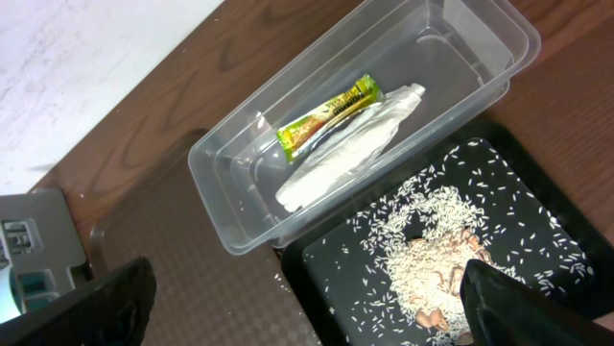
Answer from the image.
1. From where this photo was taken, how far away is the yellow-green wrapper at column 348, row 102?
Depth: 35.8 centimetres.
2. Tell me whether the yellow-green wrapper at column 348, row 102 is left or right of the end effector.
I'd say right.
